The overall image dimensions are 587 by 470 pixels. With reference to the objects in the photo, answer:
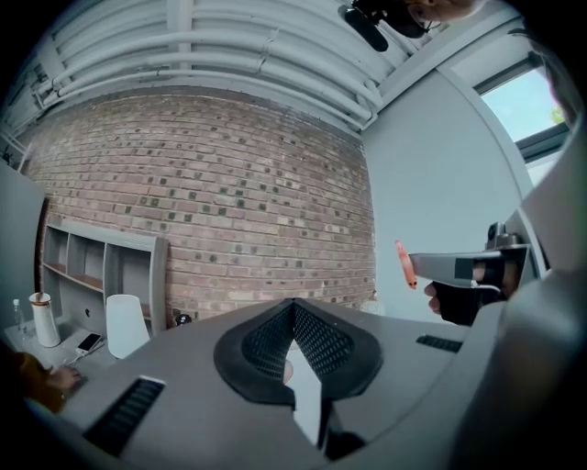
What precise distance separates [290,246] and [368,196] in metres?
0.852

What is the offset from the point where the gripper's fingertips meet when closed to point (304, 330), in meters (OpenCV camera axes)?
(0.000, 0.014, -0.026)

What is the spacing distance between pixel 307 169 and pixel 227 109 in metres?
0.721

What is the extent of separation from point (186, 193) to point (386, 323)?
817 mm

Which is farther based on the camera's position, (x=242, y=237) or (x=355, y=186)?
(x=355, y=186)

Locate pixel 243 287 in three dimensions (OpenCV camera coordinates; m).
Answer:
(-0.235, 0.266, 0.631)

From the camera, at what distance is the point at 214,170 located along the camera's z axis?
65.0cm

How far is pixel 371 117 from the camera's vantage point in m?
0.919

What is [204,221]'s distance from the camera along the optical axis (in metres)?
0.603

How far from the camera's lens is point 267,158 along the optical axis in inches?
30.86

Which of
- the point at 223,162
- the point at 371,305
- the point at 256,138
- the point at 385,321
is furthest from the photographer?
the point at 256,138

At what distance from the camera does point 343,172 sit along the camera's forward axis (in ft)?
3.365

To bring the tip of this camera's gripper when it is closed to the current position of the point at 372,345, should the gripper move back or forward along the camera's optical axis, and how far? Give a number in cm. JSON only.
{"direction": "back", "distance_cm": 6.7}

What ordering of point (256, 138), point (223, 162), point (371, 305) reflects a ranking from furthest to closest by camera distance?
point (256, 138) → point (223, 162) → point (371, 305)

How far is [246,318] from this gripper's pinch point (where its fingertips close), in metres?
0.054

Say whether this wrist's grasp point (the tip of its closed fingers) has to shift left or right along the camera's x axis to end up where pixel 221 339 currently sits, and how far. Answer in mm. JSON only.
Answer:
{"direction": "left", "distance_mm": 38}

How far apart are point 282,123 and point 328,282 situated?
1.164 metres

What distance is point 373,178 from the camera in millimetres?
1120

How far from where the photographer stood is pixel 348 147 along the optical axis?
3.700 ft

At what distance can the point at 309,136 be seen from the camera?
952 mm

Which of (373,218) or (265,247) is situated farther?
(373,218)

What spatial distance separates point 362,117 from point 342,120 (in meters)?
0.268

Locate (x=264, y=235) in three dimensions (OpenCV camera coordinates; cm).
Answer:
(-14.2, 1.2, 71.1)

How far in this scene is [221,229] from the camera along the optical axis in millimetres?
632

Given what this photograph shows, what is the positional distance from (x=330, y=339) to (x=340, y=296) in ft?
2.996

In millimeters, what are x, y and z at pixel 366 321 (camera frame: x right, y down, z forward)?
(39, 47, 61)

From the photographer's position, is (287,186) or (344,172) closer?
(287,186)
